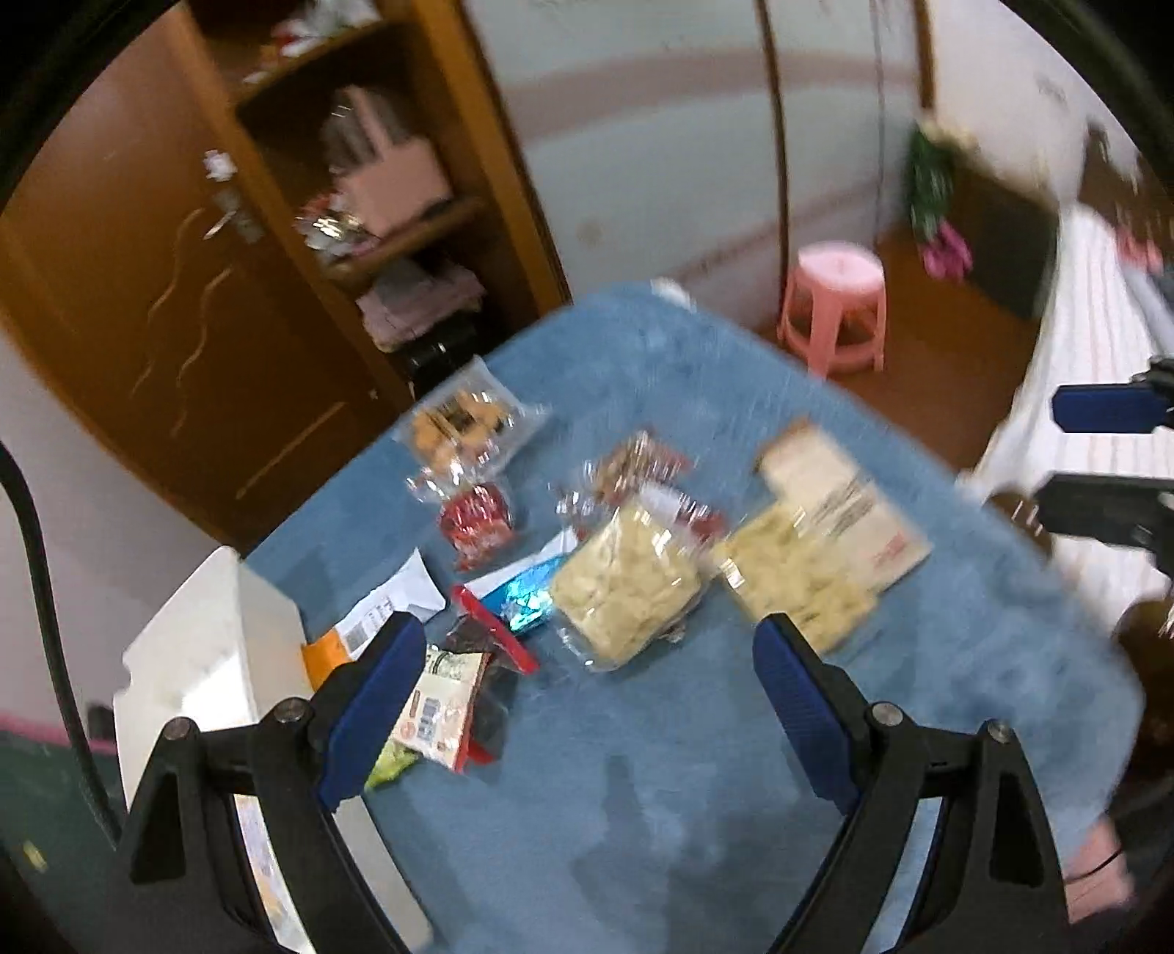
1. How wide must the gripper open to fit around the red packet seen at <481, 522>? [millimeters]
44 millimeters
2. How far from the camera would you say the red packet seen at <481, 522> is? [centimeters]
28 centimeters
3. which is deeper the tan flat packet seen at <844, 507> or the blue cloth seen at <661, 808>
the tan flat packet
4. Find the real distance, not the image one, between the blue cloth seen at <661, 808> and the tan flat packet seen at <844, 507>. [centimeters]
20 centimeters
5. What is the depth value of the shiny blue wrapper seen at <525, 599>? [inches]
10 inches
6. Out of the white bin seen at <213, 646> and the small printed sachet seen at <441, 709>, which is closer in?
the small printed sachet
